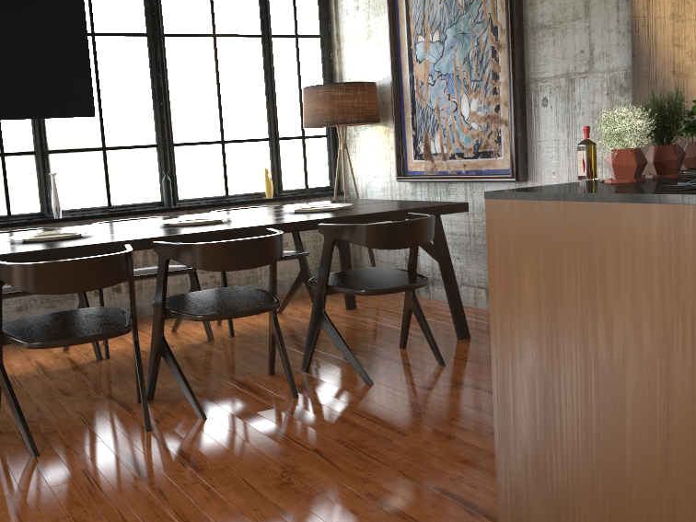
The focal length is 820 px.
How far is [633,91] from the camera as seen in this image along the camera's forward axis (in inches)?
217

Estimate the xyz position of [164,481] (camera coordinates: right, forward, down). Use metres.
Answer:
(-0.84, 3.69, 1.00)

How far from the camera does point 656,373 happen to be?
7.75ft

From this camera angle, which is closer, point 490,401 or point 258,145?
point 490,401

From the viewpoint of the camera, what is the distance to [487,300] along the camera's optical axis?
702 cm

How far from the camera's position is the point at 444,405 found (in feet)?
14.9

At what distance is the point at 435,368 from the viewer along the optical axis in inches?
209

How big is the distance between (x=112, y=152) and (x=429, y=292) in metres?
3.24

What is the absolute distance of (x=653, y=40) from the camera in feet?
18.2

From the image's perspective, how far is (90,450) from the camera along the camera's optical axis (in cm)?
413

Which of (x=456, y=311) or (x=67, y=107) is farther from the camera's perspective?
(x=67, y=107)

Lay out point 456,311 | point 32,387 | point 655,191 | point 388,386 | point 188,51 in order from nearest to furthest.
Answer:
point 655,191, point 388,386, point 32,387, point 456,311, point 188,51

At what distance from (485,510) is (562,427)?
70 centimetres

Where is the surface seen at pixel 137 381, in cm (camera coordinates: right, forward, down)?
(-125, 481, 72)

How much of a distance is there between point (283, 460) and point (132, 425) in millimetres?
1087

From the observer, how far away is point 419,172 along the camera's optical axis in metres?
7.52

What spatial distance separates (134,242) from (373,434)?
1.78m

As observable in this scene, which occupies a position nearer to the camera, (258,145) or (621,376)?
(621,376)

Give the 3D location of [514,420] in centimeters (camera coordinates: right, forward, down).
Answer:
(58, 291, 56)

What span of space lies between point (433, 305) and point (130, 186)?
9.96ft

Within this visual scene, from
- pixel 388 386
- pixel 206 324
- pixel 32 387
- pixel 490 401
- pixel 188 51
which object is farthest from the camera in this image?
pixel 188 51

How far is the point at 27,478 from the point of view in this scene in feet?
12.5

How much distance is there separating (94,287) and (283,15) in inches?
197
